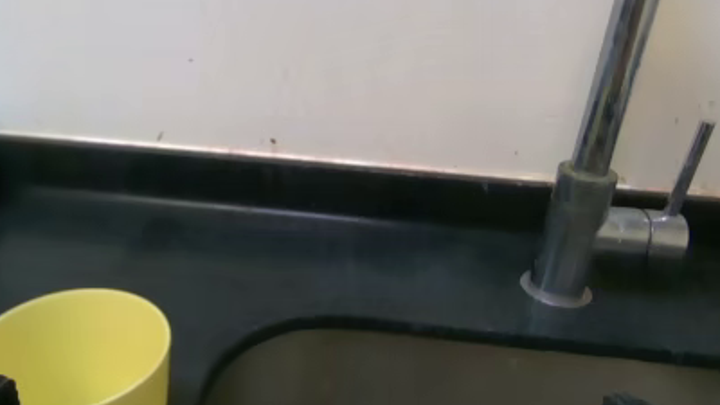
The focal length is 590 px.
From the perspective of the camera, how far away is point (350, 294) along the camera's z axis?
40.0 centimetres

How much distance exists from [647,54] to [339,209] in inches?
10.18

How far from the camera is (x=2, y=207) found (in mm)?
471

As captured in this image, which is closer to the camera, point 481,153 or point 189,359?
point 189,359

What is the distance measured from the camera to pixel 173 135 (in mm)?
492

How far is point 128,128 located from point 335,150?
178 mm

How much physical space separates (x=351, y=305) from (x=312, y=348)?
0.157ft

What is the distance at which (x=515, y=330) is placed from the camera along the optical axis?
0.378 m

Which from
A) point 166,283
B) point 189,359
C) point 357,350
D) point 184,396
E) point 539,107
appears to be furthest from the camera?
point 539,107

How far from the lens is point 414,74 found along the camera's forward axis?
1.516 ft

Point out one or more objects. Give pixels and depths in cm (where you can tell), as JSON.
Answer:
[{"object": "yellow cup", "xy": [72, 398]}, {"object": "tap", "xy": [623, 99], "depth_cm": 35.8}]

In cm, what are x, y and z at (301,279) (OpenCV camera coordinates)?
(-4.2, 5.5, 41.2)

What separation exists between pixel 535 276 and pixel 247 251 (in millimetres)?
207

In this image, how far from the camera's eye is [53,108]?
1.597 feet

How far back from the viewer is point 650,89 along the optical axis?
0.462 meters

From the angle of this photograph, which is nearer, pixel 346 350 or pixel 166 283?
pixel 346 350

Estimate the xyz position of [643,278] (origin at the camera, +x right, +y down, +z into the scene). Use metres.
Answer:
(0.205, 0.055, 0.444)

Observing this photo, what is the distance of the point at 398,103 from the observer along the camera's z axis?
47.2 cm
